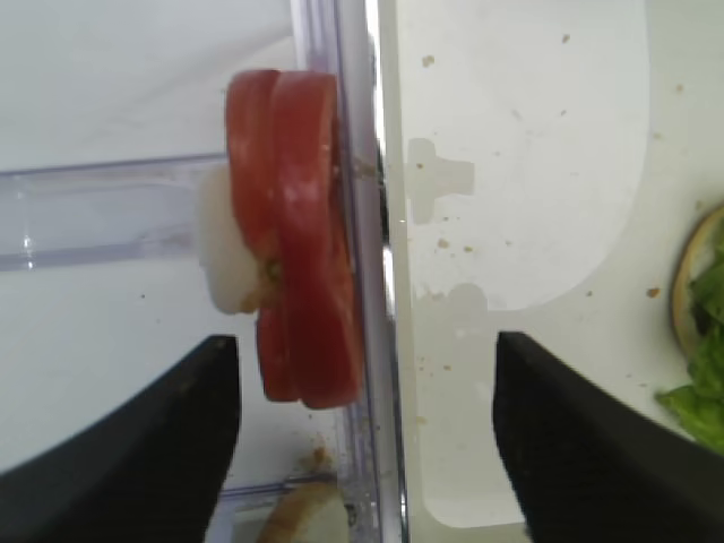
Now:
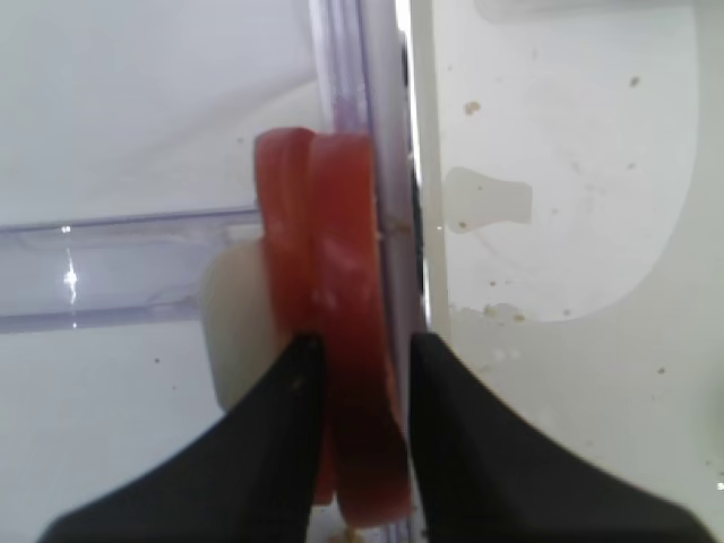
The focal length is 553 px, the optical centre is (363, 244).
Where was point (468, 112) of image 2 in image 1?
[425, 65]
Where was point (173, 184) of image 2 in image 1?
[160, 130]
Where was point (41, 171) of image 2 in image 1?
[36, 117]
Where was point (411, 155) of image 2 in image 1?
[375, 104]
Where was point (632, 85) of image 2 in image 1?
[566, 41]
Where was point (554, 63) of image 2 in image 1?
[498, 22]
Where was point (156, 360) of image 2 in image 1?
[142, 296]
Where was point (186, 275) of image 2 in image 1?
[171, 215]
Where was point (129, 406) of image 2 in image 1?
[118, 341]
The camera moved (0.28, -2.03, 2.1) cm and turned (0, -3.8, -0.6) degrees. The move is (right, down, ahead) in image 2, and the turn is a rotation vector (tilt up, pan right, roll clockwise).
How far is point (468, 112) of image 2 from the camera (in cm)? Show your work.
In image 1: (425, 65)
Lens distortion: small
With the camera's turn undone = (425, 65) rotated by (0, 3.8, 0.6) degrees = (464, 64)
Disparity in y = 64 - 112 = -48 px
Pixels from centre = 64 - 244 = -180 px
Depth = (focal length * move down - pixels from centre * move ahead) / disparity = (553 * (-2.03) - (-180) * 2.1) / (-48) = (-1122.59 - (-378)) / (-48) = -744.59 / (-48) = 15.5 cm
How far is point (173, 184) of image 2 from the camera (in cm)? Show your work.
In image 1: (160, 130)
Lens distortion: small
With the camera's turn undone = (160, 130) rotated by (0, 3.8, 0.6) degrees = (202, 131)
Disparity in y = 131 - 184 = -53 px
Pixels from centre = 131 - 244 = -113 px
Depth = (focal length * move down - pixels from centre * move ahead) / disparity = (553 * (-2.03) - (-113) * 2.1) / (-53) = (-1122.59 - (-237.3)) / (-53) = -885.29 / (-53) = 16.7 cm
